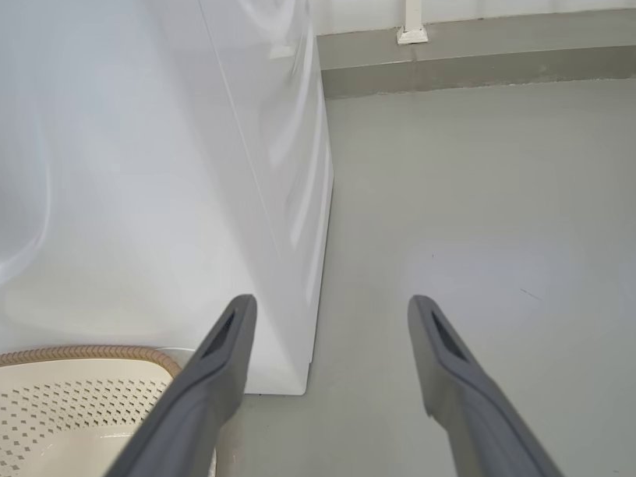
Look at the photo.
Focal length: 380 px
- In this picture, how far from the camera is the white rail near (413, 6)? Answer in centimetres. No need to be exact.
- That's 85 centimetres.
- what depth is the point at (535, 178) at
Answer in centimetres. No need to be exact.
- About 62 centimetres.
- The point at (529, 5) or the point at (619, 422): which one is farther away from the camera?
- The point at (529, 5), it's more distant.
